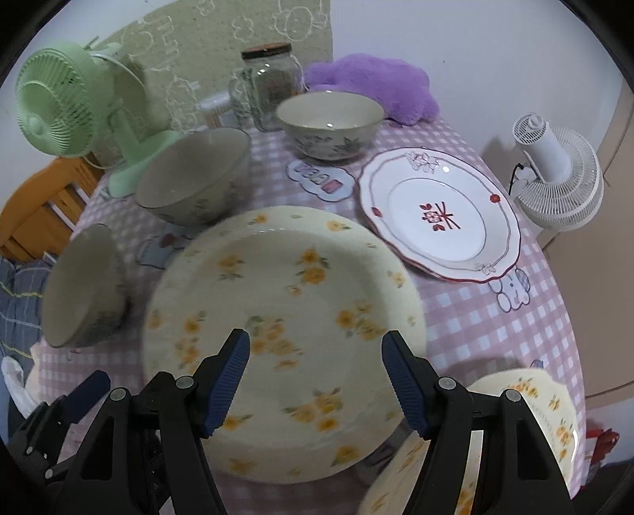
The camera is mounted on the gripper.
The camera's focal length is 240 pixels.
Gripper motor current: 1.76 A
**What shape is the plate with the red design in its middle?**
It is round with a slightly wavy edge.

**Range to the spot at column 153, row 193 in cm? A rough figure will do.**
20 centimeters.

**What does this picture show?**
It shows a robot gripper's dark fingers over a table with a checked cloth that holds floral plates, bowls, a glass jar and small fans.

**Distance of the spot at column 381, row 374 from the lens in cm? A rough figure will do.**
14 centimeters.

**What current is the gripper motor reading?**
1.76 A

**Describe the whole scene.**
A table covered with a purple and white checked cloth holds plates with yellow flowers, a white plate with a red design, and several pale bowls. Behind them are a glass jar, a fluffy purple object and a green fan, with a white fan off to the right. Black gripper parts reach in from the bottom of the view, and a wooden chair is partly visible at the left.

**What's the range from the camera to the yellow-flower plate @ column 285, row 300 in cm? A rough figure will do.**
19 centimeters.

